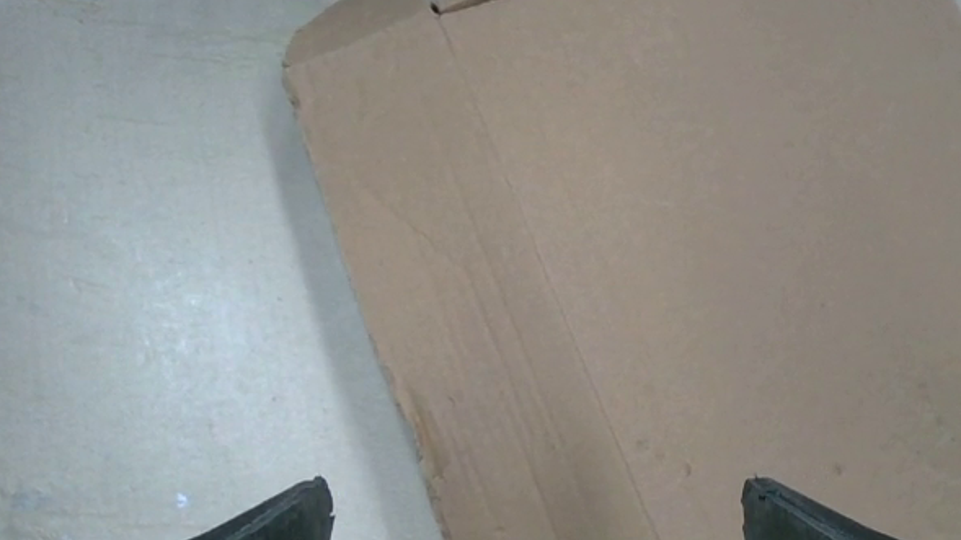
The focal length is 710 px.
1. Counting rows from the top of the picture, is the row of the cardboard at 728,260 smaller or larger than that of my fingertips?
Smaller.
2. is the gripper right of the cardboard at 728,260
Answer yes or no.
No.
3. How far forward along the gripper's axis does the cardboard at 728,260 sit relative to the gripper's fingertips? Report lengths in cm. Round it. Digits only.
9
